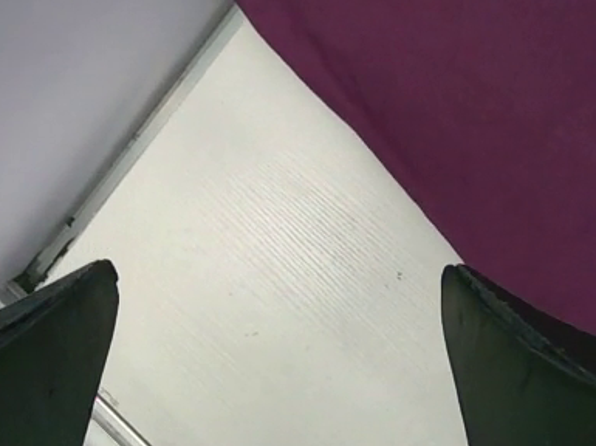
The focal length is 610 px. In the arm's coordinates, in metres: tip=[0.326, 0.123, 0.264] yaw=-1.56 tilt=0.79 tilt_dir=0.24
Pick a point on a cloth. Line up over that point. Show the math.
Cloth: at (547, 16)
Going straight down, the gripper lands at: (385, 188)
Gap right in the picture: about 0.091 m
Gap up in the picture: about 0.103 m
Picture right, in the arm's axes = (cos(yaw), sin(yaw)) = (cos(-1.56), sin(-1.56)) = (0.011, -1.000)
Picture up, in the arm's axes = (-sin(yaw), cos(yaw)) = (1.000, 0.011)
Move = gap right * picture right + gap up * picture up = 0.091 * (0.011, -1.000) + 0.103 * (1.000, 0.011) = (0.104, -0.090) m
Target = tip + move = (0.326, 0.123) + (0.104, -0.090) = (0.430, 0.033) m
Distance to move = sqrt(0.104^2 + (-0.090)^2) = 0.138 m
Lined up already (within 0.02 m)? 0.138 >= 0.02, so no
